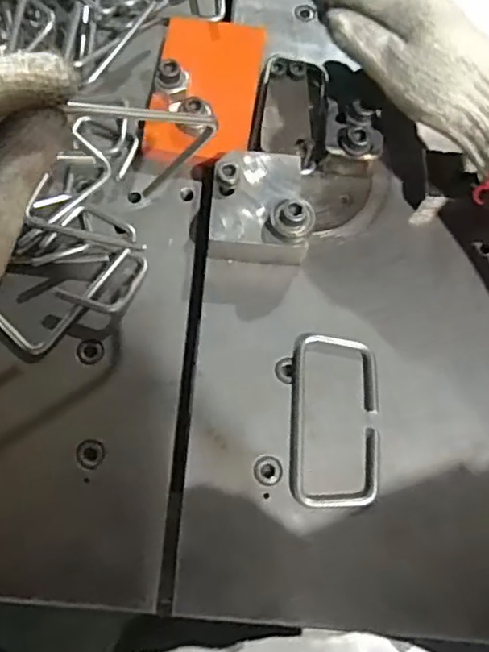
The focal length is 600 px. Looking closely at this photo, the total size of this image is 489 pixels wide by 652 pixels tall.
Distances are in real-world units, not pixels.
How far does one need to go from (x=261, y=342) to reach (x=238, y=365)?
22 mm

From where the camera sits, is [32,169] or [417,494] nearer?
[32,169]

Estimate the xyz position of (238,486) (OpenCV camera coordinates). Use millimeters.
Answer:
(-4, 95, 369)

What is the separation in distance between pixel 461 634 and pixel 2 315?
13.10 inches

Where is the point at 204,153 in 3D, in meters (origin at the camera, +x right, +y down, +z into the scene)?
(-0.030, -0.126, 0.433)

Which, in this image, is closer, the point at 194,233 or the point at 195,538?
the point at 195,538

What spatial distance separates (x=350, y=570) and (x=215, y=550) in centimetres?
7.9

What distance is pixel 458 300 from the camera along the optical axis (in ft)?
1.380

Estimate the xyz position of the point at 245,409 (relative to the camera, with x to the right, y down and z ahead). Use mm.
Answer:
(-1, 52, 383)

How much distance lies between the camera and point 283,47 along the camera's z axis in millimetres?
470

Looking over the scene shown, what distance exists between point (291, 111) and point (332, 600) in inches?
12.55

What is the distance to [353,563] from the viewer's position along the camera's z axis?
363mm

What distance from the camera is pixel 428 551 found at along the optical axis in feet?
1.210

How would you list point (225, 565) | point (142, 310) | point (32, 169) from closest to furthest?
point (32, 169) → point (225, 565) → point (142, 310)

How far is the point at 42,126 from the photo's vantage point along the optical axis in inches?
10.44

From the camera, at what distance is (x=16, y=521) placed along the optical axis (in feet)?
1.146

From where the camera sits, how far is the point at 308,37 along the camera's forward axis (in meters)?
0.476

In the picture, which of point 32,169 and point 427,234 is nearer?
point 32,169

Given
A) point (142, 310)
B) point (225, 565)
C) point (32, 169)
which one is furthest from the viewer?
point (142, 310)

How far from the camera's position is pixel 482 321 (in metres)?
0.417

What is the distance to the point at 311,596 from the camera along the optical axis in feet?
1.161

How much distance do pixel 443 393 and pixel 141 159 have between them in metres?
0.262

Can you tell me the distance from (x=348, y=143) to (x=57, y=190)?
0.679ft
